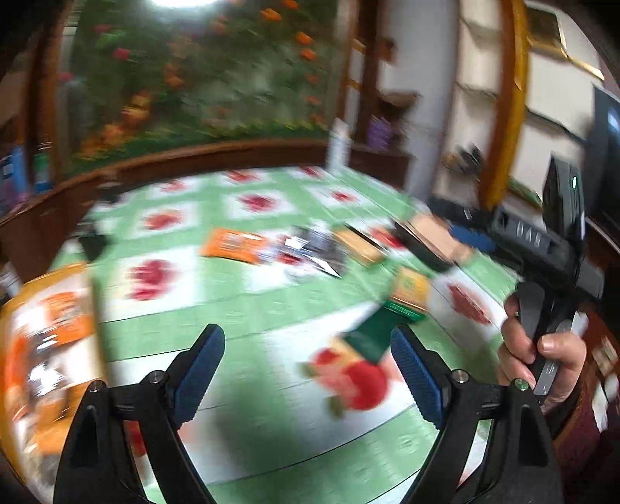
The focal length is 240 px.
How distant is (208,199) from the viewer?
1.655ft

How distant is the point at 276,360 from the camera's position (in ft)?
0.70

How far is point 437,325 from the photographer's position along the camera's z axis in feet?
0.86

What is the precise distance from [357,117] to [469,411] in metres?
1.84

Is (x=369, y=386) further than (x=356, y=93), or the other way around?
(x=356, y=93)

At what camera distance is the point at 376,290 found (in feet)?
1.01

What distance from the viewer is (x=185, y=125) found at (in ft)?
3.43

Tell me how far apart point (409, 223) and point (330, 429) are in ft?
1.37

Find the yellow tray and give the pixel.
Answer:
[91, 295]

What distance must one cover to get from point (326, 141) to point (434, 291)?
1378mm

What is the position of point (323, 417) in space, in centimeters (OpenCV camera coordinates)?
(1.3, 13.3, 17.1)

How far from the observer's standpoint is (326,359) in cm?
22.0

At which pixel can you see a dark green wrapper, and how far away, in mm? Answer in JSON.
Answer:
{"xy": [368, 333], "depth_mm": 243}

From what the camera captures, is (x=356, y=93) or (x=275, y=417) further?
(x=356, y=93)

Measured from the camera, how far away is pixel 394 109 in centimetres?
142.6

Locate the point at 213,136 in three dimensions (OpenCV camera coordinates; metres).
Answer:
(-0.538, -0.704, 1.143)

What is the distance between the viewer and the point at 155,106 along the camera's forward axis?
2.845 feet

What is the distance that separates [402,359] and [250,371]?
15.5cm

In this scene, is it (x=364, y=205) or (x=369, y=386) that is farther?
(x=364, y=205)
